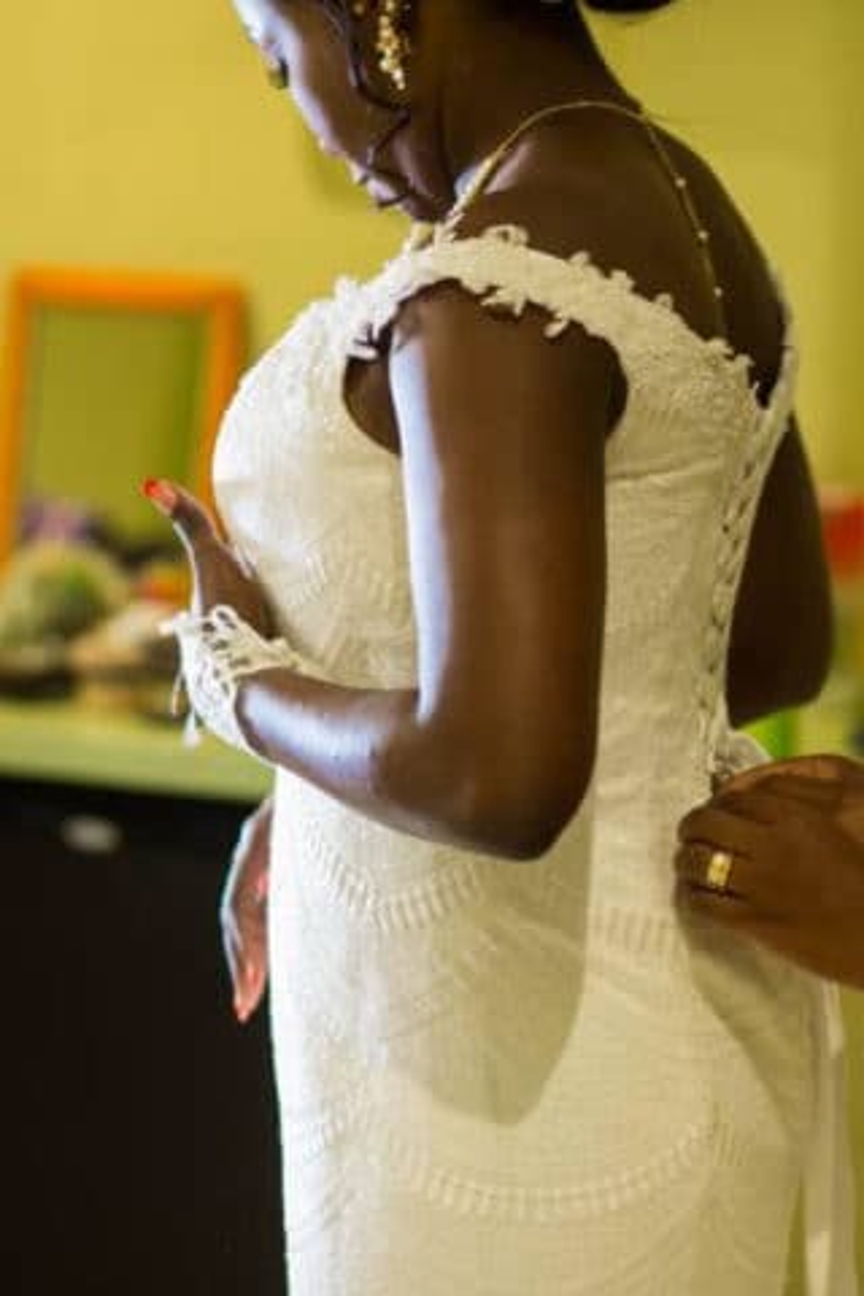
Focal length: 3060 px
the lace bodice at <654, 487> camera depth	1.68 m.
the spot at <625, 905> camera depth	1.73 m.
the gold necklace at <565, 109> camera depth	1.71 m.
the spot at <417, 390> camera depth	1.59 m.
